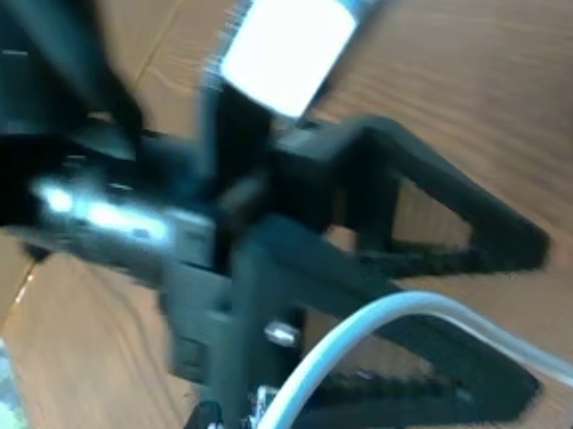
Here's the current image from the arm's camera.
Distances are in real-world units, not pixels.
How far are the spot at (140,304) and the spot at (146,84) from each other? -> 0.36 m
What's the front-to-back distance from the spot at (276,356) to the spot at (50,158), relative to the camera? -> 0.06 m
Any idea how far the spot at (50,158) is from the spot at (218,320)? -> 0.10 m
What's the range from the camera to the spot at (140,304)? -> 0.68 m
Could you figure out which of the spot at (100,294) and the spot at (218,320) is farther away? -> the spot at (100,294)
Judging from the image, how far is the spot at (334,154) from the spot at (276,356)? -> 0.09 m
